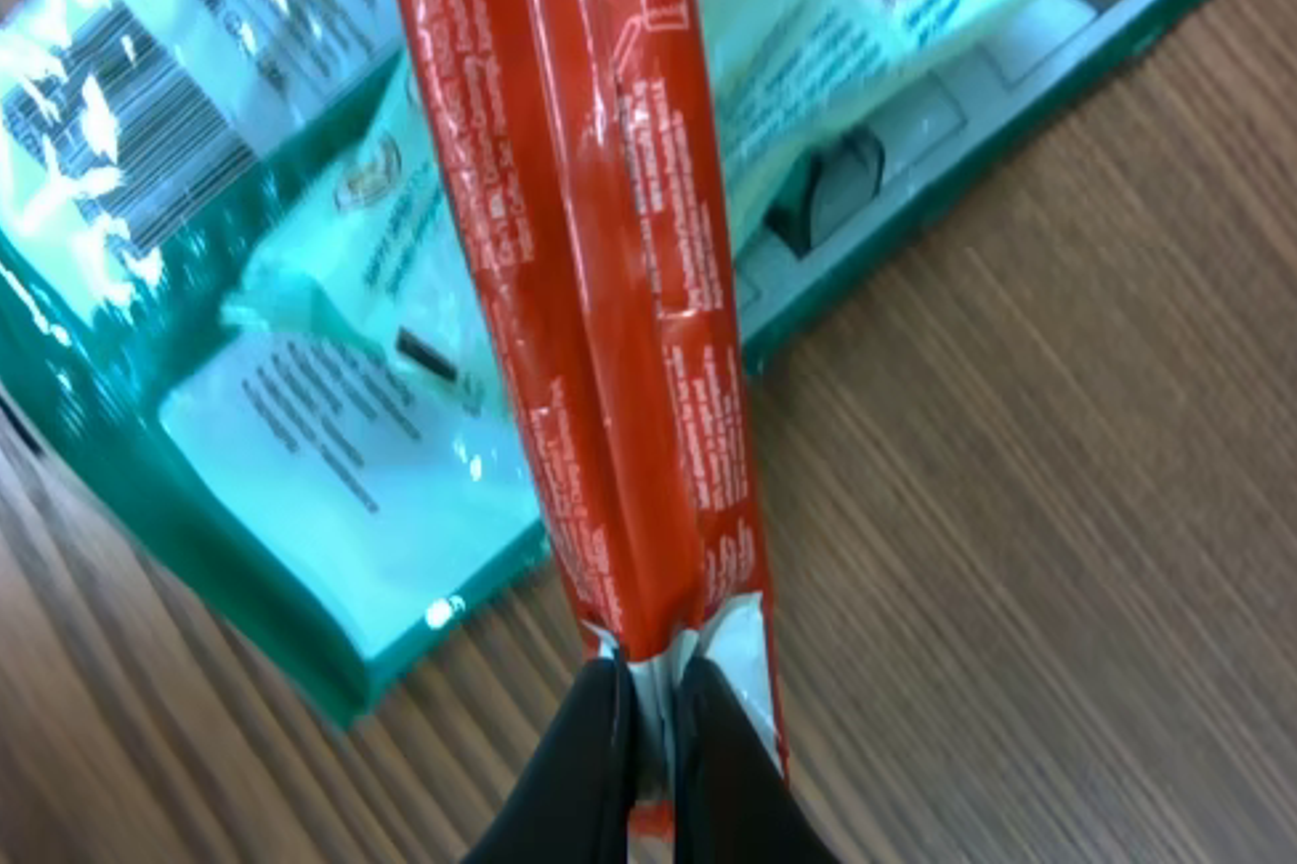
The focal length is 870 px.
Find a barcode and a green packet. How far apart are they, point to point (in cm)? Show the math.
Barcode: at (126, 102), depth ~ 15.0 cm
Green packet: at (86, 168), depth ~ 15.1 cm
Offset across the image ~ 1.4 cm
Depth offset = 15.1 - 15.0 = 0.1 cm
Straight-line distance = sqrt(offset across the image**2 + depth offset**2) = sqrt(1.4**2 + 0.1**2) = 1.4 cm
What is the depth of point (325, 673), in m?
0.157
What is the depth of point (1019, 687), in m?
0.161
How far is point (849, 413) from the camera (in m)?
0.163
